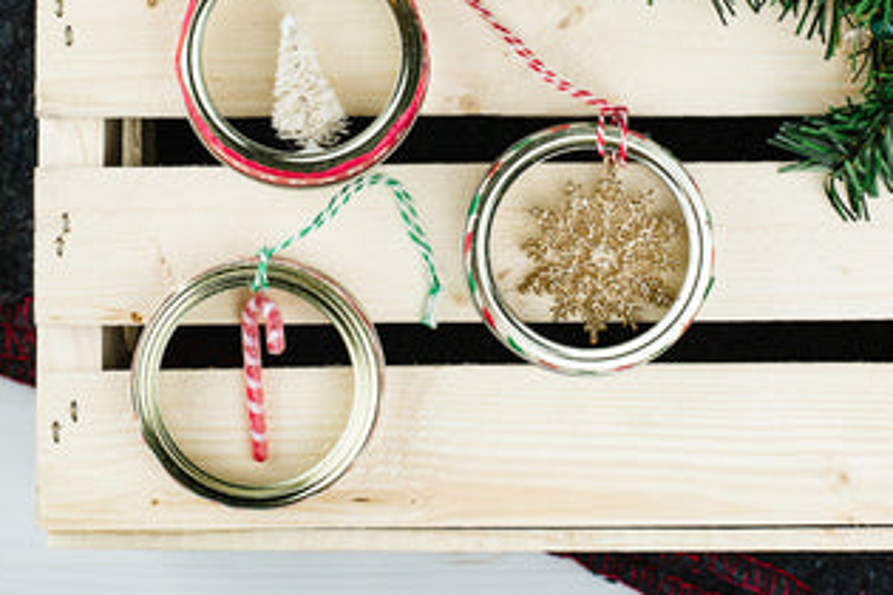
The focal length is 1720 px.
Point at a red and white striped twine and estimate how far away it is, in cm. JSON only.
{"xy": [542, 66], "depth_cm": 51.3}
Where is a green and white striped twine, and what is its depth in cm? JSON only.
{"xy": [347, 199], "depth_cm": 51.5}
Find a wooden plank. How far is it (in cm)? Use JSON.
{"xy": [582, 451], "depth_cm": 51.5}
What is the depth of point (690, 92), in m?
0.519
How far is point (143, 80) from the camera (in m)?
0.519
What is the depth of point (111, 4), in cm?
52.0
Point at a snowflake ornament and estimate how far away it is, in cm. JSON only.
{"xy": [602, 256], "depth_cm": 50.0}
